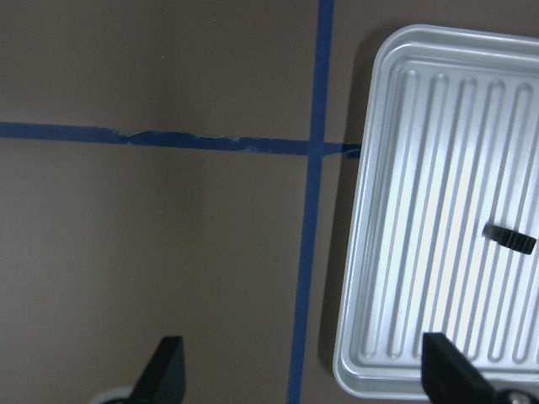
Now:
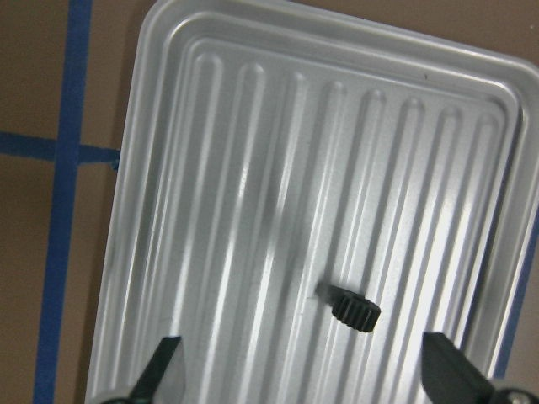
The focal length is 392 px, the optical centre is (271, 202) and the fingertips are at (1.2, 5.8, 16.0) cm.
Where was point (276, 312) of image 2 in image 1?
[456, 246]
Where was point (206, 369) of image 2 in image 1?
[410, 288]
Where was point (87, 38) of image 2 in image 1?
[327, 69]
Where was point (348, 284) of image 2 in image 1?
[506, 224]
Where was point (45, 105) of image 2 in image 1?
[300, 117]
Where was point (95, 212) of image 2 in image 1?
[334, 188]
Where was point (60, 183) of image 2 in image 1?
[311, 170]
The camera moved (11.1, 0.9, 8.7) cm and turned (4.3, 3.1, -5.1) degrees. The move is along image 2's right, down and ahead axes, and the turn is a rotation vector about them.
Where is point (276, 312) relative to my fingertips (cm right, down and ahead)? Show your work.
Match in image 1: (456, 246)
Lens distortion: small
Without the rotation = (456, 246) rotated by (-4.3, -3.1, 5.1) degrees = (427, 290)
Disparity in x = 427 - 276 = 151 px
Pixels from centre = 427 - 271 = 156 px
Depth = (focal length * move right - pixels from centre * move ahead) / disparity = (392 * 11.1 - 156 * 8.7) / 151 = (4351.2 - 1357.2) / 151 = 2994 / 151 = 19.8 cm
Right of the camera = (x - centre x) * depth / focal length = (276 - 271) * 19.8 / 392 = 0.3 cm
Down from the camera = (y - centre y) * depth / focal length = (312 - 202) * 19.8 / 392 = 5.6 cm
From the fingertips = (right, down, depth) - fingertips = (0.3, 5.6, 19.8) - (1.2, 5.8, 16.0) = (-0.9, -0.2, 3.8) cm
Between the fingers? no
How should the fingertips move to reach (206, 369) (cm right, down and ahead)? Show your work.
Match in image 1: (410, 288)
Lens distortion: small
Without the rotation = (410, 288) rotated by (-4.3, -3.1, 5.1) degrees = (380, 329)
Disparity in x = 380 - 206 = 174 px
Pixels from centre = 380 - 271 = 109 px
Depth = (focal length * move right - pixels from centre * move ahead) / disparity = (392 * 11.1 - 109 * 8.7) / 174 = (4351.2 - 948.3) / 174 = 3402.9 / 174 = 19.6 cm
Right of the camera = (x - centre x) * depth / focal length = (206 - 271) * 19.6 / 392 = -3.2 cm
Down from the camera = (y - centre y) * depth / focal length = (369 - 202) * 19.6 / 392 = 8.4 cm
From the fingertips = (right, down, depth) - fingertips = (-3.2, 8.4, 19.6) - (1.2, 5.8, 16.0) = (-4.4, 2.6, 3.6) cm
Between the fingers? no
